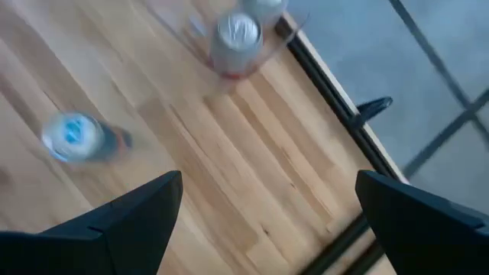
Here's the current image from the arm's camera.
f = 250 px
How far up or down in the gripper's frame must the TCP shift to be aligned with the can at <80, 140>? down: 3.3 centimetres
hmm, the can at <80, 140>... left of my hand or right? left
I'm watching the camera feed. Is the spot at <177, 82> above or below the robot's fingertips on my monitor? above
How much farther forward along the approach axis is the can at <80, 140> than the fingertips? about 13.3 centimetres
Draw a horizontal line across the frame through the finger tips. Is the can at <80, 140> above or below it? above
